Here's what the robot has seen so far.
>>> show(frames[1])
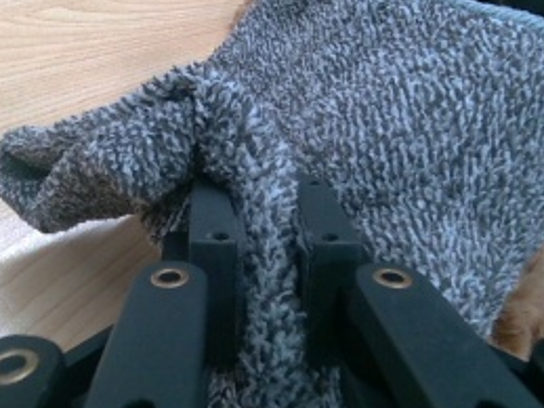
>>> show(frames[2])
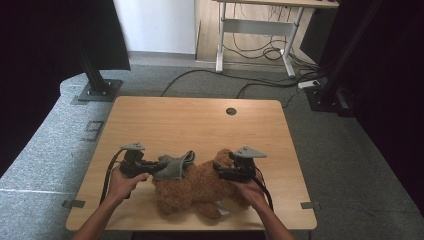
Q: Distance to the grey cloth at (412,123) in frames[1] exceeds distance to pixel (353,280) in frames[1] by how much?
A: 4.8 cm
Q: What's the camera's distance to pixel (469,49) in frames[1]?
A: 13.0 cm
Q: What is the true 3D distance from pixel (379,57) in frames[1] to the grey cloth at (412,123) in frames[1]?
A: 2.4 cm
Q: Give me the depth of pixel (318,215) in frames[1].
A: 9.2 cm
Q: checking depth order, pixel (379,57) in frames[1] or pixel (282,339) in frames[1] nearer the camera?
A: pixel (282,339) in frames[1]
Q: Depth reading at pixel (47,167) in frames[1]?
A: 12.8 cm
